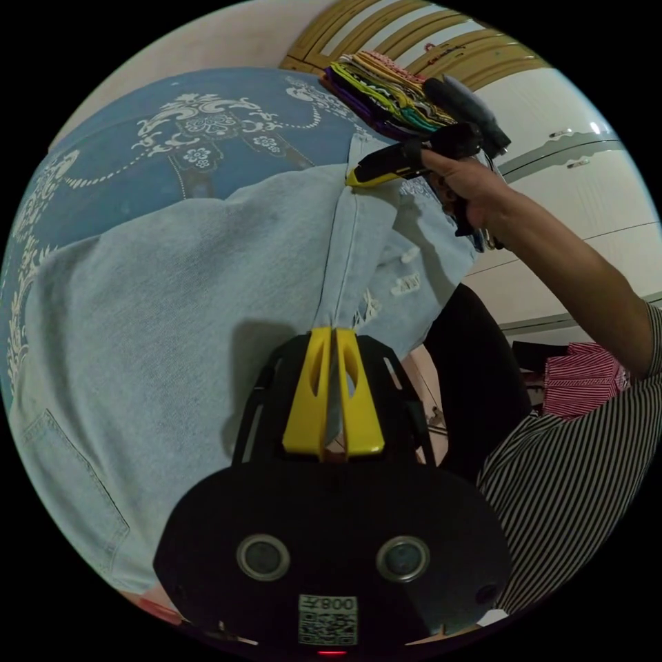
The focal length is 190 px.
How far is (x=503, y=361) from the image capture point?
0.391 m

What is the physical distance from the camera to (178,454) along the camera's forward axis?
6.20 inches

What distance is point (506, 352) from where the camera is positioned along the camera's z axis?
15.67 inches

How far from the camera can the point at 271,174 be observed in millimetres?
282

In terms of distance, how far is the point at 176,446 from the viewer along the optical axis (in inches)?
6.17

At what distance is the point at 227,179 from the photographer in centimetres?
24.0

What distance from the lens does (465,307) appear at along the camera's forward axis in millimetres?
477
